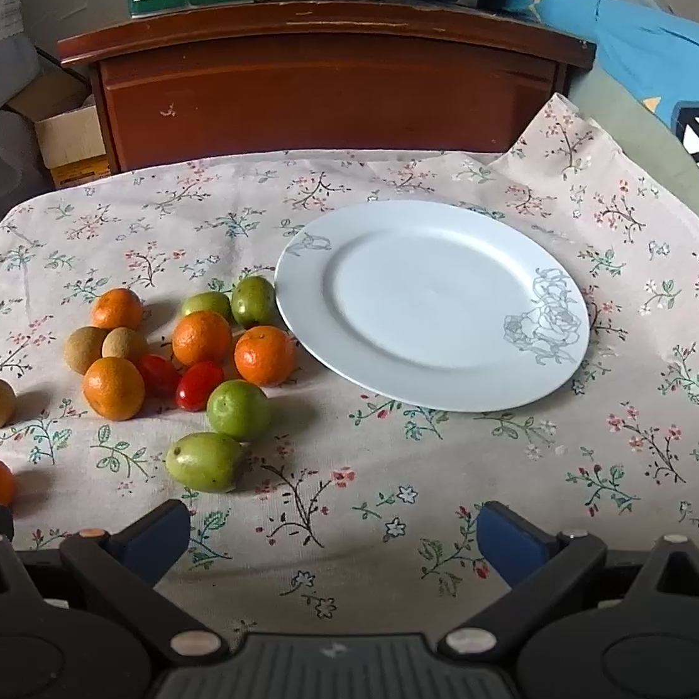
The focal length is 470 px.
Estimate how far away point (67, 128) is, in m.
0.448
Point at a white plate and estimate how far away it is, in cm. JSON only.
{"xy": [434, 351], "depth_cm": 26.2}
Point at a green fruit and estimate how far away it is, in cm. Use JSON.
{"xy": [205, 462], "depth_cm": 19.4}
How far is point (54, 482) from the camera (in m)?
0.208
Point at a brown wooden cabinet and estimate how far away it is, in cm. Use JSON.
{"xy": [327, 87], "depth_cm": 35.6}
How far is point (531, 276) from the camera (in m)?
0.303
